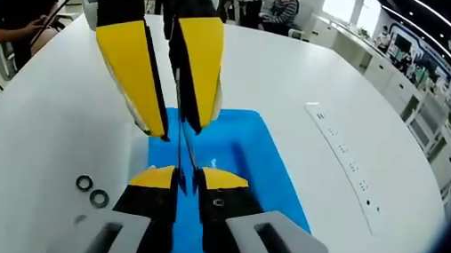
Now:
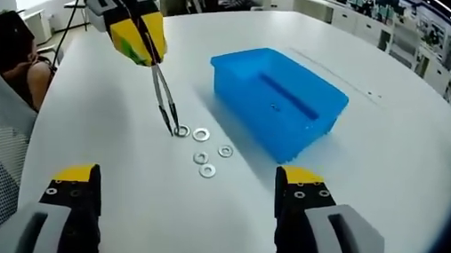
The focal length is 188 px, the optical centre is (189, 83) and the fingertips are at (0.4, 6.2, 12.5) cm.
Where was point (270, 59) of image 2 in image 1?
[255, 129]
